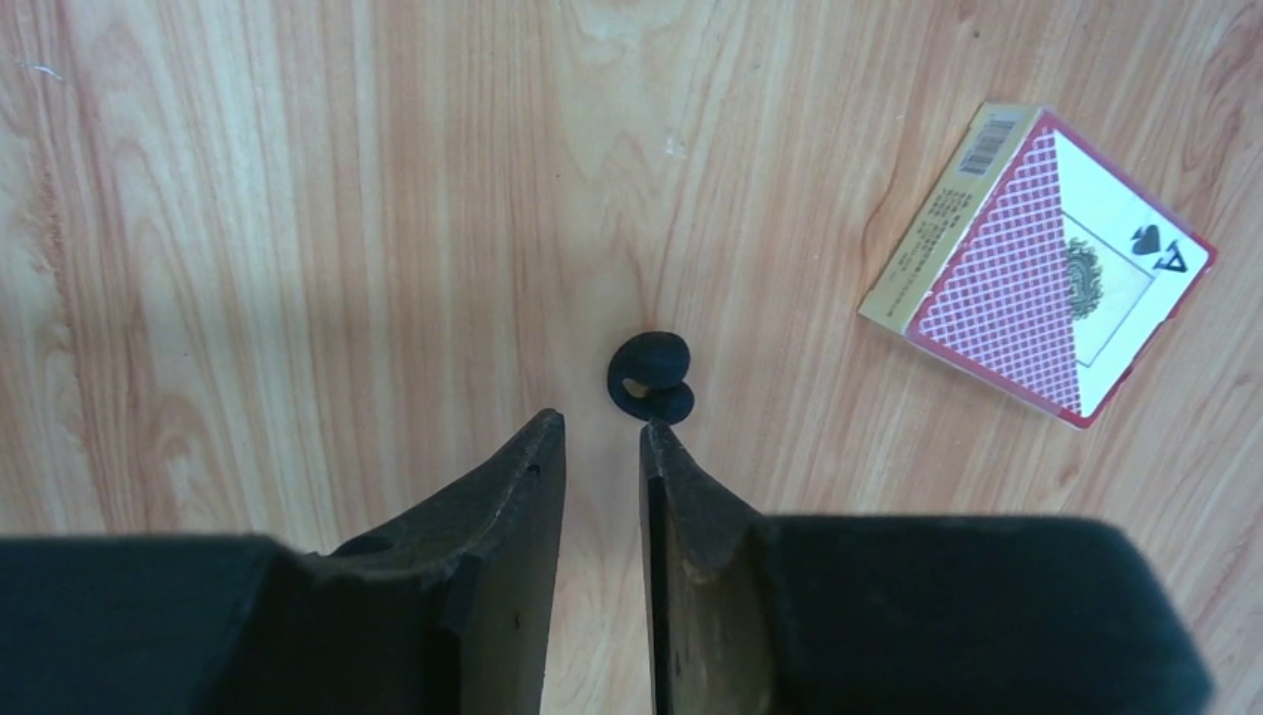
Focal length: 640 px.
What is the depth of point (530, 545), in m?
0.109
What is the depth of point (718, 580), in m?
0.044
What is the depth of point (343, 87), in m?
0.129
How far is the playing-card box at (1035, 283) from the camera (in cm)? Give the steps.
Real span ≈ 6.4 cm
Edges: (980, 376), (1109, 162)
Span in the image = √((1109 − 980)² + (376 − 162)²) = 250 px
Depth = focal length × real span / span in the image = 640 × 6.4 / 250 = 16.4 cm
